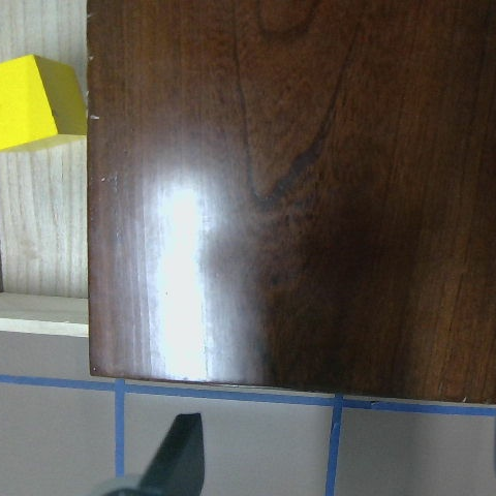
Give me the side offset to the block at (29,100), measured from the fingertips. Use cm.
19.0 cm to the left
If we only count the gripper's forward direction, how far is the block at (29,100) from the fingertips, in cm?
about 15.7 cm
